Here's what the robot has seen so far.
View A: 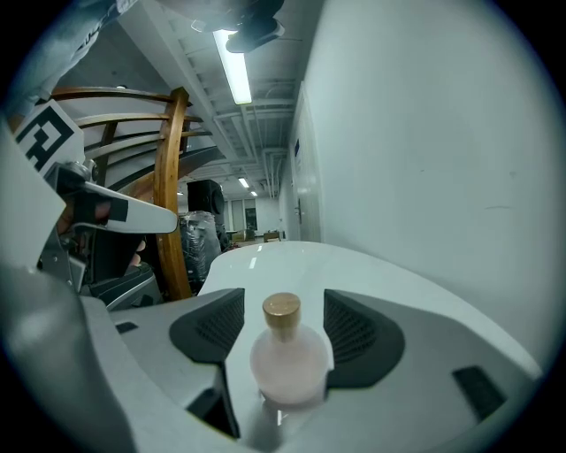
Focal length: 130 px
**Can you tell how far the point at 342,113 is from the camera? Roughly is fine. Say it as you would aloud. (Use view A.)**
forty-eight centimetres

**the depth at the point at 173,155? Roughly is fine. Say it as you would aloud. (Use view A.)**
eighty-four centimetres

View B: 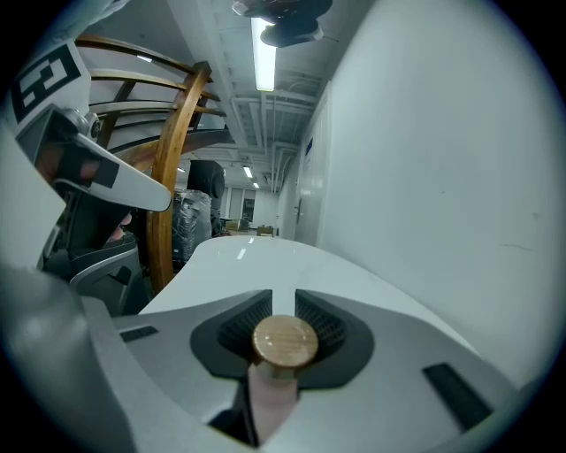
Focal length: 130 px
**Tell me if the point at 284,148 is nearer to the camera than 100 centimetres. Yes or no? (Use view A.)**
no

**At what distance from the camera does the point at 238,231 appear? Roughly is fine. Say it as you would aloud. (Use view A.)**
three hundred eighty-six centimetres

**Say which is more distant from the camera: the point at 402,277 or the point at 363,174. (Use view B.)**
the point at 363,174

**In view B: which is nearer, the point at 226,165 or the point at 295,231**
the point at 295,231

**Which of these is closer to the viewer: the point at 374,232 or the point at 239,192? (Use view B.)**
the point at 374,232

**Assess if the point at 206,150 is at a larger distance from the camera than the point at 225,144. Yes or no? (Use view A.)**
no

